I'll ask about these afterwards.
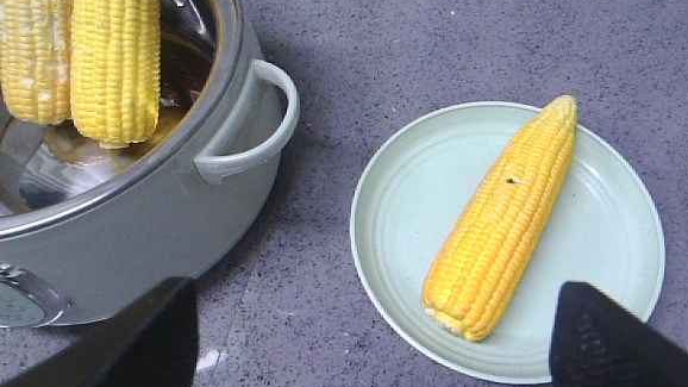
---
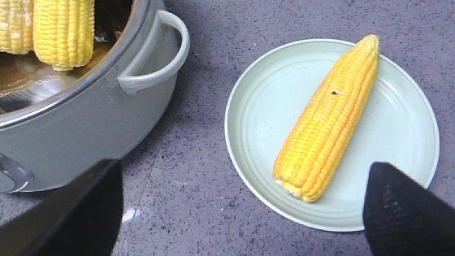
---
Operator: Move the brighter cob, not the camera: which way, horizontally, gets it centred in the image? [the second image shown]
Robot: left
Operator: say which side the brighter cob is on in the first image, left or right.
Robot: right
